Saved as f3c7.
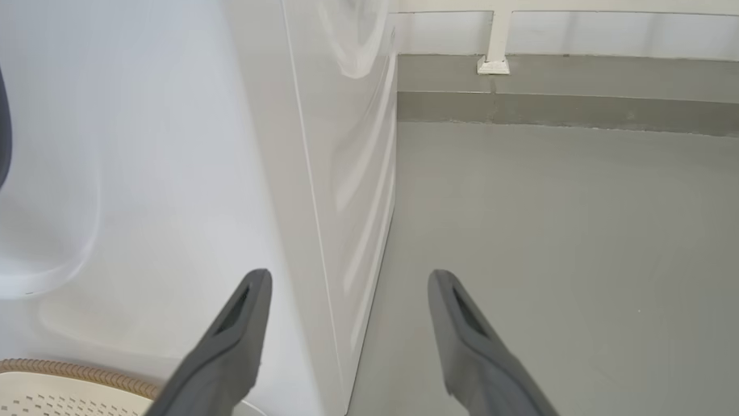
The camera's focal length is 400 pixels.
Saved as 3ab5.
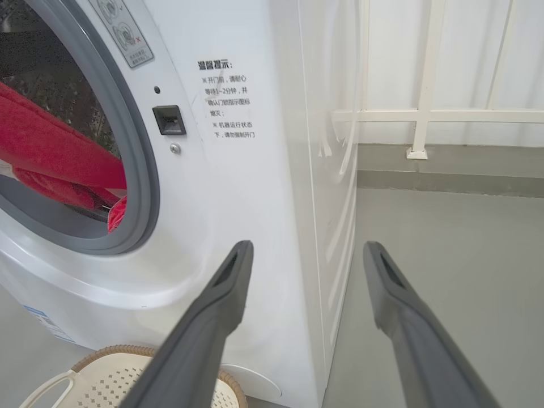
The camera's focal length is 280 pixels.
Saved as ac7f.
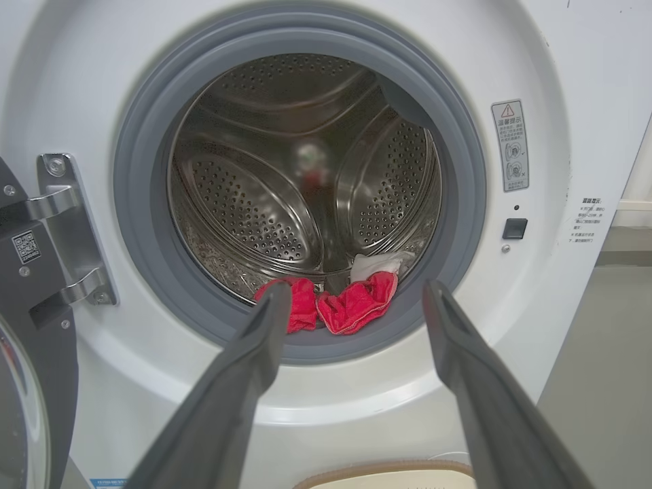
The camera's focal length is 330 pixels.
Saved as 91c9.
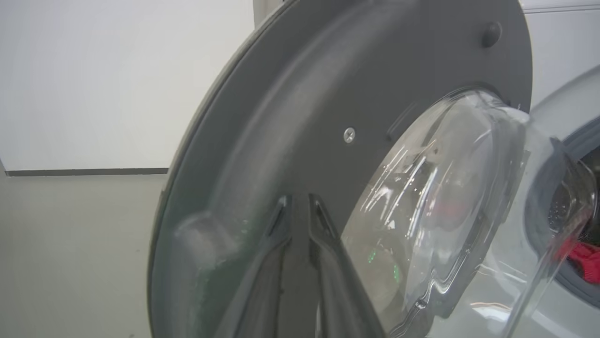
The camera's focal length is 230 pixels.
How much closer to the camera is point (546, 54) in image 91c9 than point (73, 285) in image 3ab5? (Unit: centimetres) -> 13.9cm
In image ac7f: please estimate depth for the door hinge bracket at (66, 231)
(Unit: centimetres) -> 28.6cm
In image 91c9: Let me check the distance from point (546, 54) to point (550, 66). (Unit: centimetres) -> 1.8cm
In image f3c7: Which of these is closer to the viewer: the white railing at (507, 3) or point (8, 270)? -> point (8, 270)
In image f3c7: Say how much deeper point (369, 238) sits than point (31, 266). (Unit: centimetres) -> 15.7cm
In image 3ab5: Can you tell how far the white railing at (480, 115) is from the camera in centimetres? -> 78.4cm
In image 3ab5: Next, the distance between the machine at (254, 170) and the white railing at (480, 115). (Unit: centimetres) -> 91.4cm
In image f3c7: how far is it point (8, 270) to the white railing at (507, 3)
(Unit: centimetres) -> 90.1cm
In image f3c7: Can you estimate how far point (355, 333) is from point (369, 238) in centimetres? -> 9.8cm
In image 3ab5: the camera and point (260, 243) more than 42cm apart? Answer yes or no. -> no
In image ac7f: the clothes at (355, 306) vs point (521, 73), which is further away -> the clothes at (355, 306)
